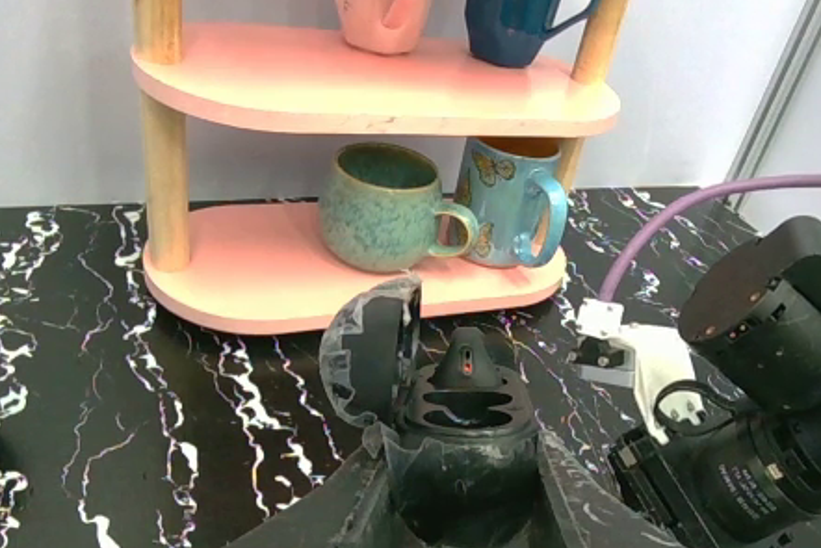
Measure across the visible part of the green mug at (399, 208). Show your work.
Actual size ≈ 12.4 cm
Edges: (320, 208), (467, 208)
Size in pixels = 467 − 320 = 147 px
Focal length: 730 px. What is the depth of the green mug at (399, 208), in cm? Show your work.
Distance = focal length × actual size / size in pixels = 730 × 12.4 / 147 = 61.6 cm
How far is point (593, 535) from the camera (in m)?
0.088
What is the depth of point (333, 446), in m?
0.510
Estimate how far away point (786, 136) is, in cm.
98.6
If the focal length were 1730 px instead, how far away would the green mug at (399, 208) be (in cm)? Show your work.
Distance = focal length × actual size / size in pixels = 1730 × 12.4 / 147 = 145.9 cm
